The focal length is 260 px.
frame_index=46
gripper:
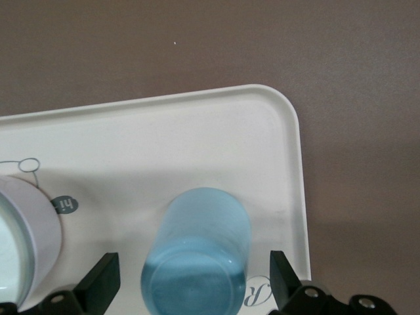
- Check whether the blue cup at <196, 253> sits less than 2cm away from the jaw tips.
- No.
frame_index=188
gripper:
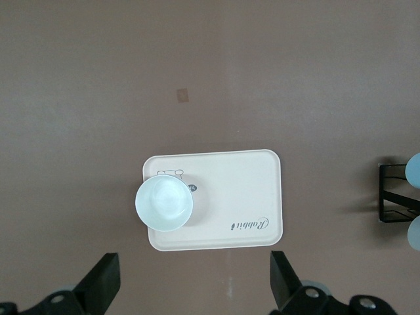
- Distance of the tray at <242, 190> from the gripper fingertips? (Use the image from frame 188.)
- roughly 41.9cm
